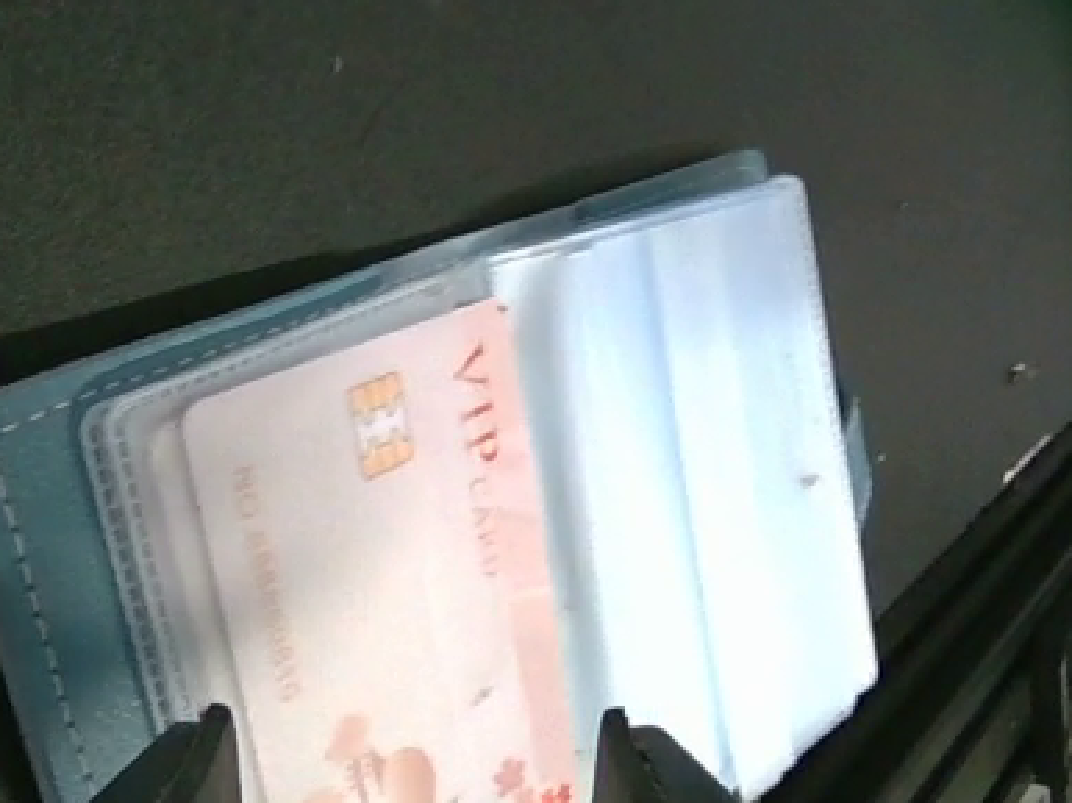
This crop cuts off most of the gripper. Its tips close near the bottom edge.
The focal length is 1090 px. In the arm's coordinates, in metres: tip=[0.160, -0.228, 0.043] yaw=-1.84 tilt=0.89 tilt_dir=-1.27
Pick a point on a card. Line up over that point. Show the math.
Card: pixel (362, 476)
Going straight down, the gripper lands at: (241, 716)
Offset right in the image ≈ 0.016 m
Offset up in the image ≈ 0.024 m
Image right, in the arm's axes = (cos(yaw), sin(yaw)) = (cos(-1.84), sin(-1.84)) = (-0.266, -0.964)
Image up, in the arm's axes = (-sin(yaw), cos(yaw)) = (0.964, -0.266)
Move = offset right * image right + offset up * image up = 0.016 * (-0.266, -0.964) + 0.024 * (0.964, -0.266) = (0.019, -0.022) m
New position = tip + move = (0.160, -0.228) + (0.019, -0.022) = (0.179, -0.250) m
Length of the move = sqrt(0.019^2 + (-0.022)^2) = 0.029 m
Lined up already (within 0.02 m)? 0.029 >= 0.02, so no
